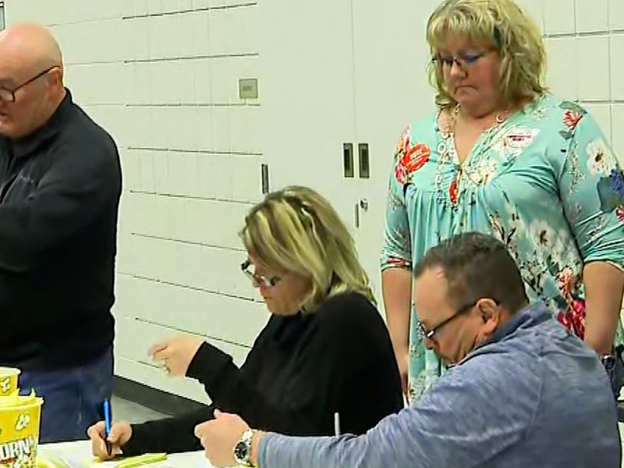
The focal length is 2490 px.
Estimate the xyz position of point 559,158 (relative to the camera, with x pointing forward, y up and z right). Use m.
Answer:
(5.25, 0.16, 0.52)

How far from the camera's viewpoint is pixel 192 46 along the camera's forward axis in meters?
11.7

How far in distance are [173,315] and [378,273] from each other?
2.88 meters

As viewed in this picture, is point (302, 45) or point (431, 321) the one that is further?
point (302, 45)

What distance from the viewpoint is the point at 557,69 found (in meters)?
7.86

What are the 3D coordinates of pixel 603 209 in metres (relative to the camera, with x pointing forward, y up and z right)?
(5.30, 0.05, 0.62)

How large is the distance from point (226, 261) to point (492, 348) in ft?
24.1

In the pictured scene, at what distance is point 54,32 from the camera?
13.6 m

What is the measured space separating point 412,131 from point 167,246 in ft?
21.9

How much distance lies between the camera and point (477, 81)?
534 cm

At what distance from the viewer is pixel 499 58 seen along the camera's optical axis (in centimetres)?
530

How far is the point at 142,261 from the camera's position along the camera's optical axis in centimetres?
1270

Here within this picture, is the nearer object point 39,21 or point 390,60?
point 390,60

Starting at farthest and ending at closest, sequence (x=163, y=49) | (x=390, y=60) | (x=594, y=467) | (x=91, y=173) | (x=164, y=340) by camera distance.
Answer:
(x=163, y=49), (x=390, y=60), (x=91, y=173), (x=164, y=340), (x=594, y=467)

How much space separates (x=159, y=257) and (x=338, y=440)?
8.26 meters

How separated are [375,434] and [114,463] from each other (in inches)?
38.2

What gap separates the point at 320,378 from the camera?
196 inches

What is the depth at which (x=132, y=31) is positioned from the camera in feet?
40.6

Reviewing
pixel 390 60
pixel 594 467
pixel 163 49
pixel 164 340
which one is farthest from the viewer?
pixel 163 49

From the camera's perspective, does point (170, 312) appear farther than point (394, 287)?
Yes

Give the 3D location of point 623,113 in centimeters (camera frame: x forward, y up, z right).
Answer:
(741, 36, 93)

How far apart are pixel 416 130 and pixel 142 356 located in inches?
281

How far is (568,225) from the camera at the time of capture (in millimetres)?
5340
